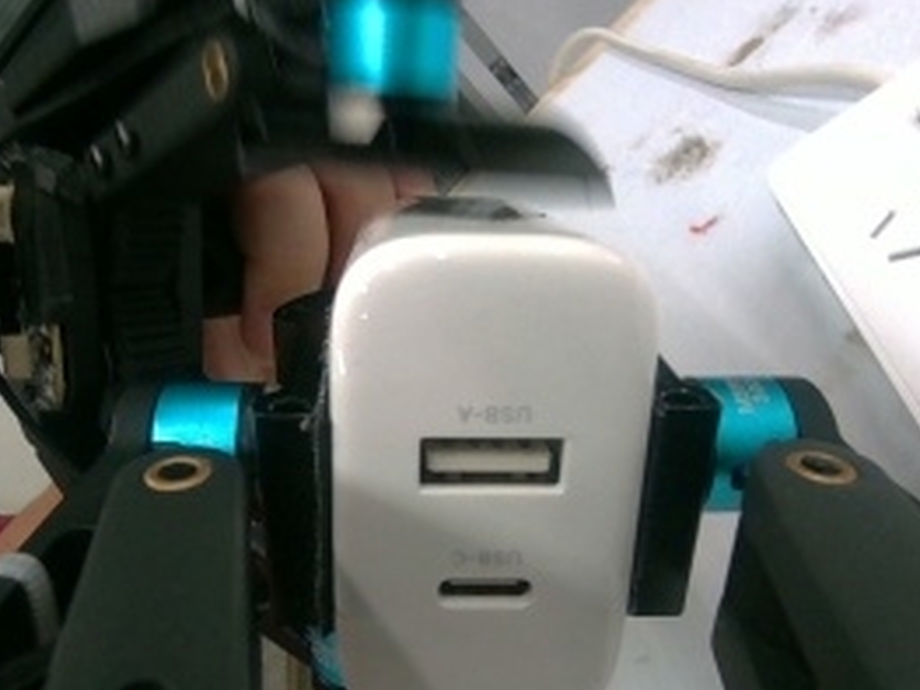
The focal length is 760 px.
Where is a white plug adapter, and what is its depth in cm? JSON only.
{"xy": [494, 316], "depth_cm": 7.7}
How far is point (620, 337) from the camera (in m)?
0.078
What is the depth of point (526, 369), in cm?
7.8
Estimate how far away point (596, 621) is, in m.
0.087
